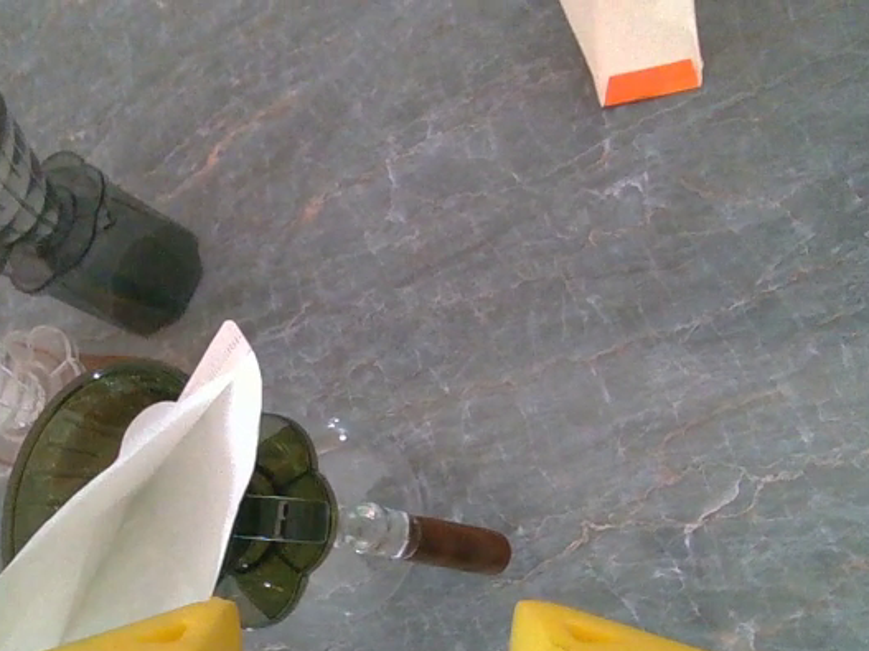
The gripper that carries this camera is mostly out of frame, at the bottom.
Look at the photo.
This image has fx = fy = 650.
### The gripper tips — how far from the brown-tipped handle at column 450, row 544 (centimetres)? Tell me briefly.
Around 19.9cm, I'd say.

